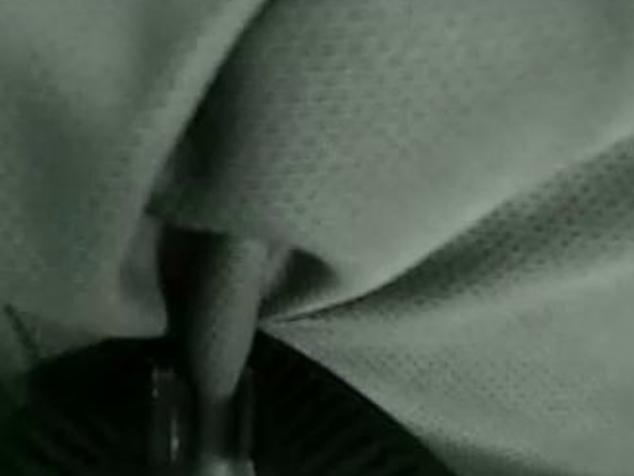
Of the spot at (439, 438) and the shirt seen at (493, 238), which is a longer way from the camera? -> the spot at (439, 438)
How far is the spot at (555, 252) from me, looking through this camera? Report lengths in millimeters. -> approx. 119 mm
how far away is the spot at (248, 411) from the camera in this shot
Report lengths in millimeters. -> approx. 114 mm
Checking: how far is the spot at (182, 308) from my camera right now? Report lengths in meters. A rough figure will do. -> approx. 0.12 m
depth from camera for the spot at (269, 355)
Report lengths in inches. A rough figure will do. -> approx. 5 in
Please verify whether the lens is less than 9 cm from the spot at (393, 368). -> no
